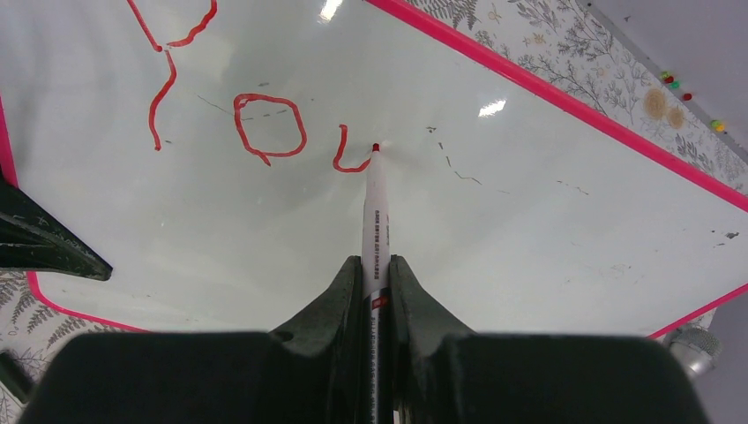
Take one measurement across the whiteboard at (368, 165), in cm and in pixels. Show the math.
True span ≈ 33.6 cm
Endpoints: (15, 162), (692, 169)
Apparent span = √((692 − 15)² + (169 − 162)²) = 677 px
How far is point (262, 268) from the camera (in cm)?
24.2
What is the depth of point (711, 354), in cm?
47.0
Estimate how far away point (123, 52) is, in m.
0.152
